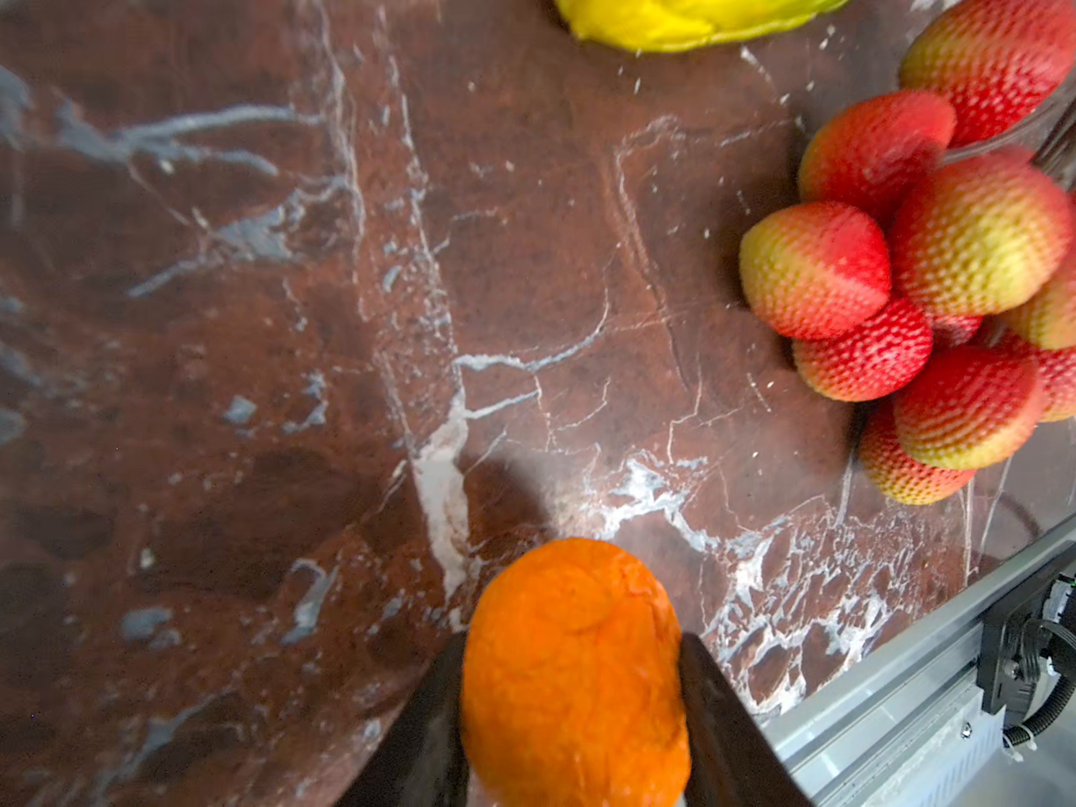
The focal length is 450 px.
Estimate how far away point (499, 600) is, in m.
0.084
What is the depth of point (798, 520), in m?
0.178
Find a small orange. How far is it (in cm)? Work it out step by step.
Location: (571, 684)
Endpoints: (463, 673), (677, 673)
Size in the image = 677 − 463 = 214 px
Physical size ≈ 3.8 cm
Depth = focal length × physical size ÷ size in the image = 450 × 3.8 ÷ 214 = 8.0 cm
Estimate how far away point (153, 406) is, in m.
0.077
